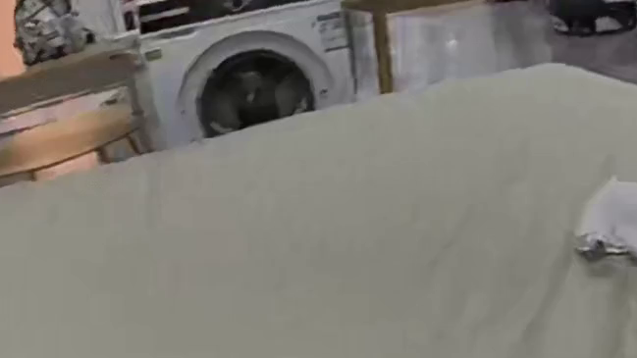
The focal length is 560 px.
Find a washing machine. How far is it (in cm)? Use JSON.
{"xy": [238, 55], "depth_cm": 158.2}
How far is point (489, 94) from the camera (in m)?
1.01
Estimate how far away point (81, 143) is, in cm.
178.8
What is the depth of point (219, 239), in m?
0.65
